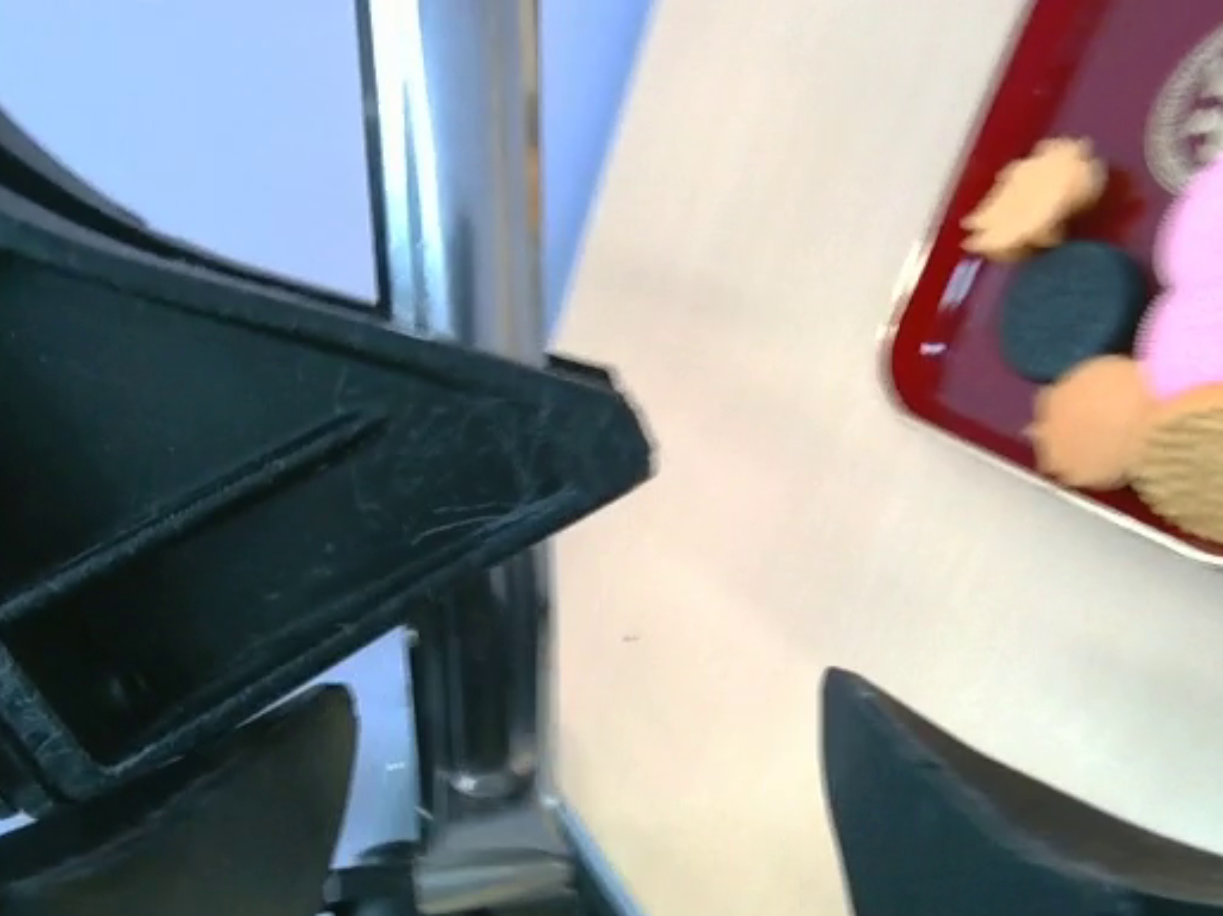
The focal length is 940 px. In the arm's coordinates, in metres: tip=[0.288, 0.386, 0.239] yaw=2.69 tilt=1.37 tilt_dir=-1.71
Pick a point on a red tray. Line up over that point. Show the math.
Red tray: pixel (1145, 77)
Where the gripper would land: (585, 699)
Error right in the image ≈ 0.028 m
Error up in the image ≈ 0.211 m
Image right, in the arm's axes = (cos(yaw), sin(yaw)) = (cos(2.69), sin(2.69)) = (-0.900, 0.436)
Image up, in the arm's axes = (-sin(yaw), cos(yaw)) = (-0.436, -0.900)
Move = error right × image right + error up × image up = 0.028 × (-0.900, 0.436) + 0.211 × (-0.436, -0.900) = (-0.117, -0.178) m
New position = tip + move = (0.288, 0.386) + (-0.117, -0.178) = (0.171, 0.208) m
Length of the move = √((-0.117)² + (-0.178)²) = 0.213 m
Lined up before the move (within 0.02 m)? 0.213 ≥ 0.02, so no
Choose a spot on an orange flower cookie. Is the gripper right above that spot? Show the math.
Orange flower cookie: pixel (1045, 189)
Where the gripper would land: (585, 699)
Error right in the image ≈ -0.001 m
Error up in the image ≈ 0.180 m
Image right, in the arm's axes = (cos(yaw), sin(yaw)) = (cos(2.69), sin(2.69)) = (-0.900, 0.436)
Image up, in the arm's axes = (-sin(yaw), cos(yaw)) = (-0.436, -0.900)
Move = error right × image right + error up × image up = -0.001 × (-0.900, 0.436) + 0.180 × (-0.436, -0.900) = (-0.078, -0.162) m
New position = tip + move = (0.288, 0.386) + (-0.078, -0.162) = (0.210, 0.224) m
Length of the move = √((-0.078)² + (-0.162)²) = 0.180 m
Lined up (within 0.02 m)? 0.180 ≥ 0.02, so no
